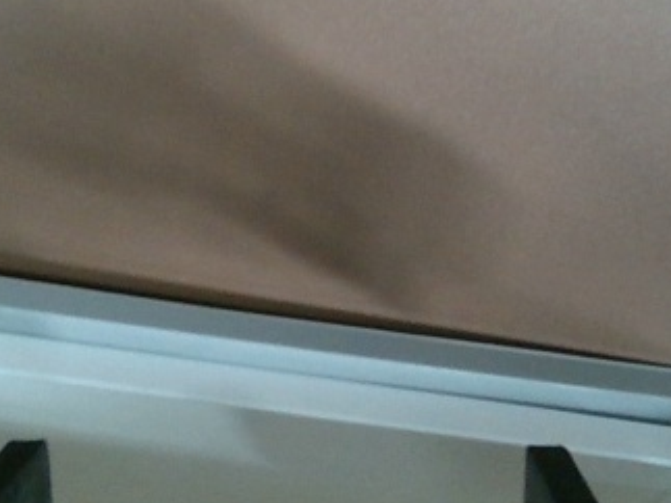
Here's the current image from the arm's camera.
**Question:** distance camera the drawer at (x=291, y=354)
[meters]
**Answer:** 0.196 m.

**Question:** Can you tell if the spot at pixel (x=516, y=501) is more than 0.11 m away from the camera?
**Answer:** Yep.

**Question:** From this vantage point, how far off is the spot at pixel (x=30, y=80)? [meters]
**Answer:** 0.174 m.

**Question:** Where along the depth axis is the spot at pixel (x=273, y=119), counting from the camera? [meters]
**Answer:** 0.176 m.

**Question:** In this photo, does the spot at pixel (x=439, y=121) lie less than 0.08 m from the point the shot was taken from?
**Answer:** Nope.

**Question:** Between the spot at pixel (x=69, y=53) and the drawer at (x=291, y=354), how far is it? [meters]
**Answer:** 0.086 m.

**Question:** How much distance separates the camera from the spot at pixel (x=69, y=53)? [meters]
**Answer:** 0.170 m.

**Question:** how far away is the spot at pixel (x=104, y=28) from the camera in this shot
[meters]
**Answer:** 0.165 m.

